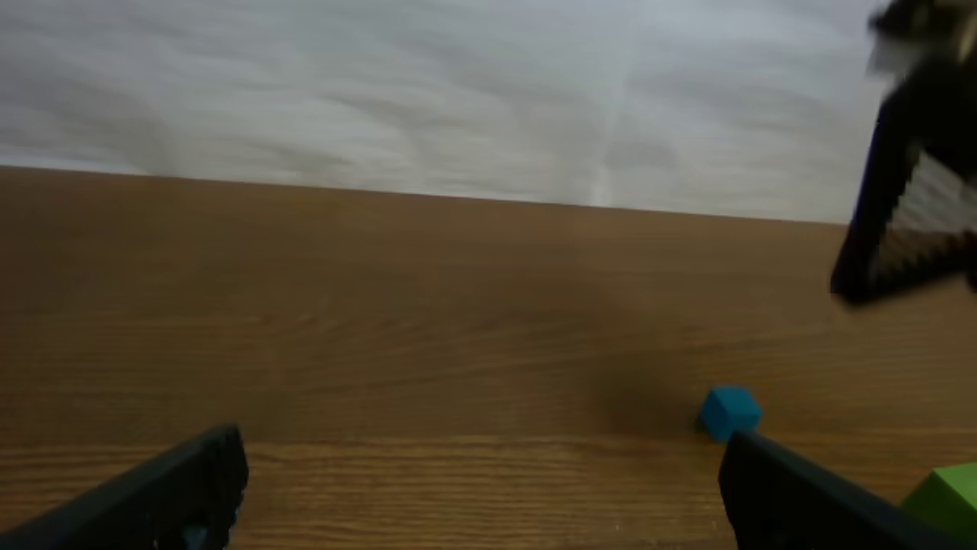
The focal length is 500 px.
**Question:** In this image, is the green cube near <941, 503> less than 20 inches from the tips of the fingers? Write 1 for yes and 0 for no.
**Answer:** 1

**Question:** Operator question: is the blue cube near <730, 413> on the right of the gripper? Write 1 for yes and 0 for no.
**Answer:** 1

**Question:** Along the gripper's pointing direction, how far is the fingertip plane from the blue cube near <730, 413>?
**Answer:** Close to 197 millimeters.

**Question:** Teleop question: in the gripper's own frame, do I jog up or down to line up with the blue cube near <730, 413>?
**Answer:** It's down.

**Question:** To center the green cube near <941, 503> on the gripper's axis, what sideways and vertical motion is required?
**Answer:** You'd move 201 millimeters right and 114 millimeters down.

